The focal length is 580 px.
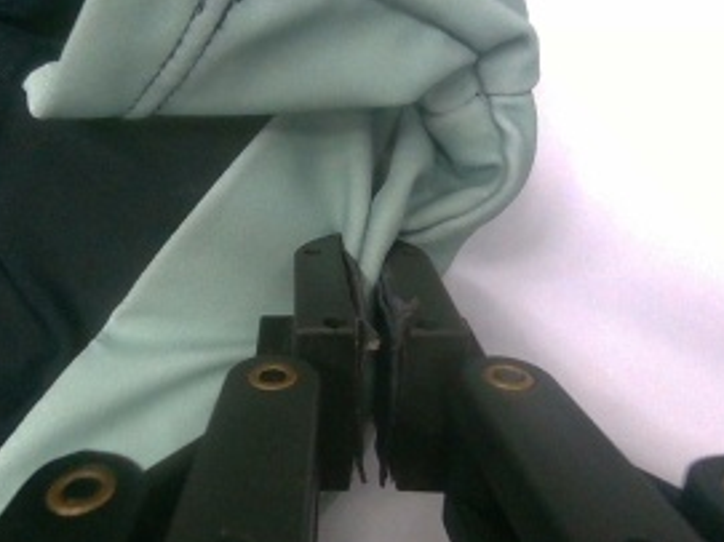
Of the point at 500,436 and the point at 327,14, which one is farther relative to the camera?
the point at 327,14

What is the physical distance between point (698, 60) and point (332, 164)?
109mm

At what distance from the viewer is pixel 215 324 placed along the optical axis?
116 millimetres

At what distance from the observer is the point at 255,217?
0.111m

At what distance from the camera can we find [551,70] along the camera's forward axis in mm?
157

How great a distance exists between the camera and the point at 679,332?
0.135m

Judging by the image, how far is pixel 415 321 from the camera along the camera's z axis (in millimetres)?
80

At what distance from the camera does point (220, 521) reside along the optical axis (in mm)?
51

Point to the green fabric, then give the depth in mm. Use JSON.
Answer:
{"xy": [362, 57], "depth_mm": 89}

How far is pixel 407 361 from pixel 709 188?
0.351 feet

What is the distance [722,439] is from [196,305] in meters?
0.112

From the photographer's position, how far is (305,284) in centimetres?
8.9

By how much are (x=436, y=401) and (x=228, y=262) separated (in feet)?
0.177

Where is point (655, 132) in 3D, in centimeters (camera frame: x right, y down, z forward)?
(7.2, -3.4, 15.1)

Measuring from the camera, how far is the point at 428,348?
0.077m

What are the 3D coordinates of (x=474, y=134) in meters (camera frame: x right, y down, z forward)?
(0.018, -0.023, 0.098)

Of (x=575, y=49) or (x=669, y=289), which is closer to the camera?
(x=669, y=289)
